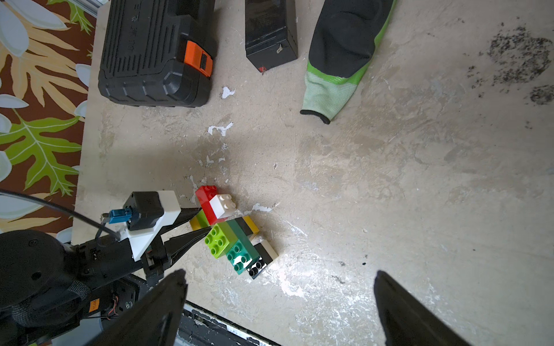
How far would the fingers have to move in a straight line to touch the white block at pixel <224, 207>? 237 millimetres
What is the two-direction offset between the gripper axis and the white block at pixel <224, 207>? left by 86 millimetres, down by 101 millimetres
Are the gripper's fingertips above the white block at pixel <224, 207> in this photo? no
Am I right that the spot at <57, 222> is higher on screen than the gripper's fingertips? yes
